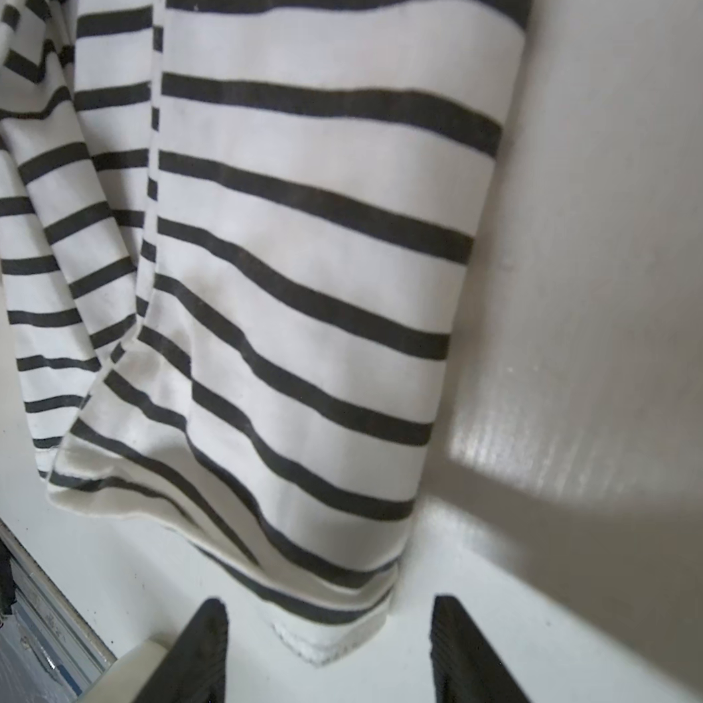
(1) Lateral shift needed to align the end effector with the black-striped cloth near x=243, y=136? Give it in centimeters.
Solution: Left 1.8cm.
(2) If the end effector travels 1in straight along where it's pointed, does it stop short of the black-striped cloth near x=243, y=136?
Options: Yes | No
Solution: Yes
